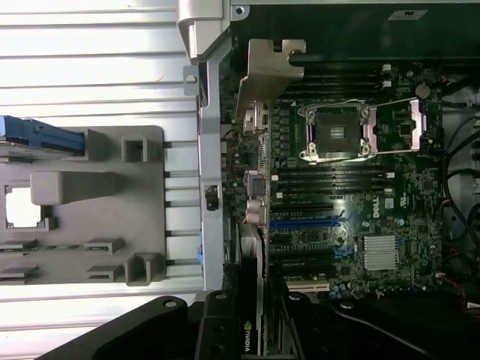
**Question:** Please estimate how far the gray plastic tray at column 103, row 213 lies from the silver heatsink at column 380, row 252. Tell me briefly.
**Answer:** About 0.368 m apart.

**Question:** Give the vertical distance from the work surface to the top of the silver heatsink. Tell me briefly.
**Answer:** Its top is 0.022 m up.

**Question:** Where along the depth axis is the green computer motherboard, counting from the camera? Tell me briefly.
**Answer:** Approximately 0.386 m.

